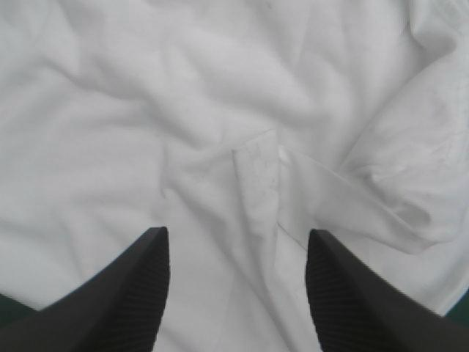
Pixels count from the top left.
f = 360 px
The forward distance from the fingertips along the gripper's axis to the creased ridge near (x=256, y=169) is 96 millimeters.
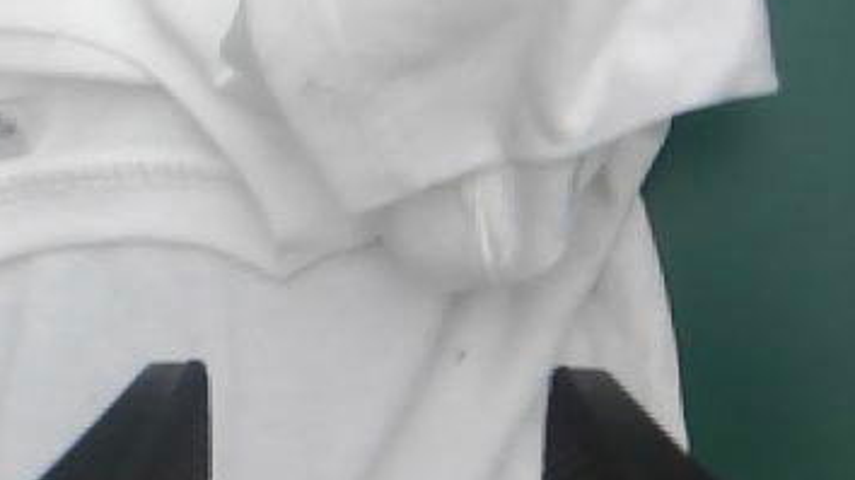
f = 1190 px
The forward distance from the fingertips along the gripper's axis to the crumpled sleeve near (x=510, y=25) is 137 millimeters.
